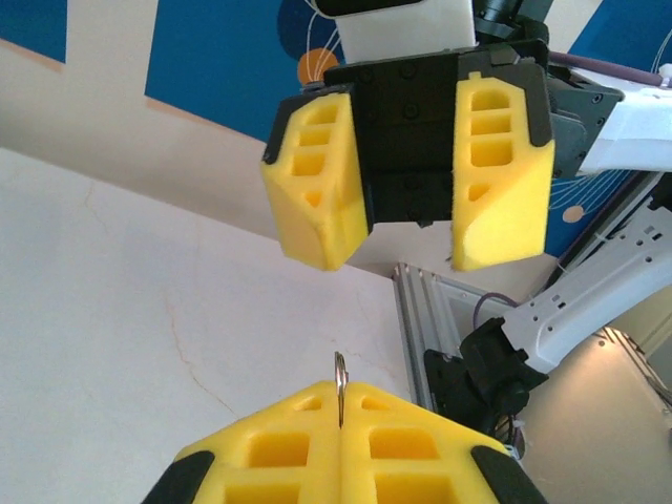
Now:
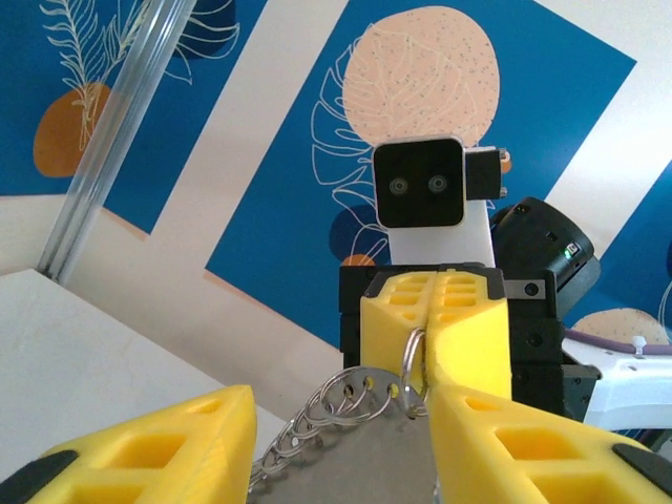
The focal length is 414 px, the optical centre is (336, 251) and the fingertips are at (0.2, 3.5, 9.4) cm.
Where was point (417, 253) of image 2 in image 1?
[379, 44]
